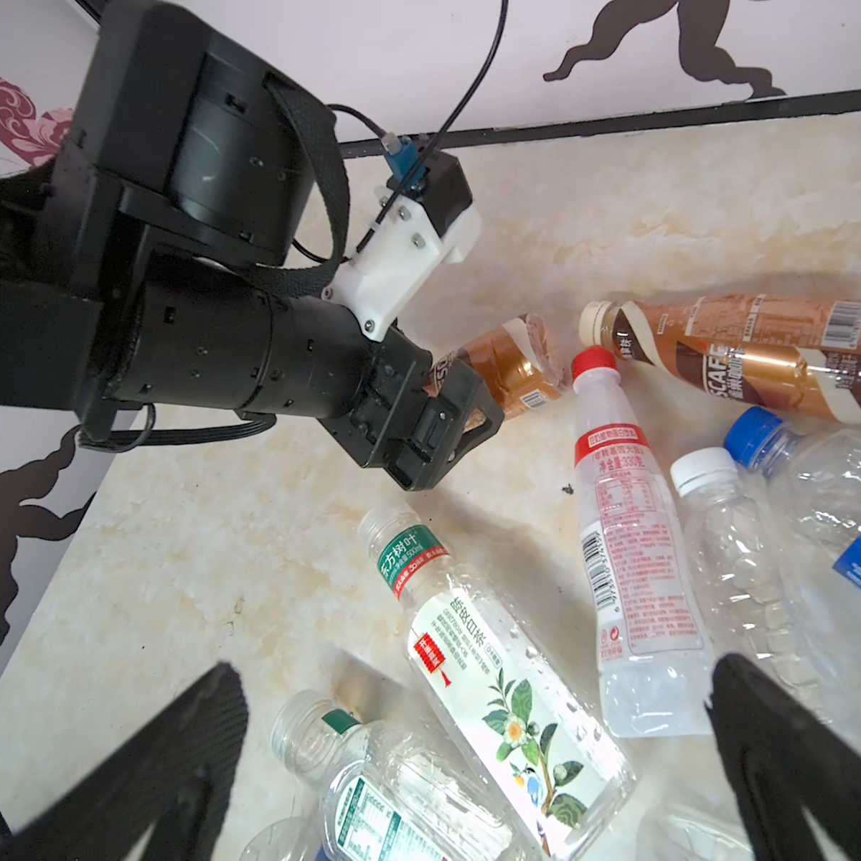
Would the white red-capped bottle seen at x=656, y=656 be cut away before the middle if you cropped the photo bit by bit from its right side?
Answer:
yes
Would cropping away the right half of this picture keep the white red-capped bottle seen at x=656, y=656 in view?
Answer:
no
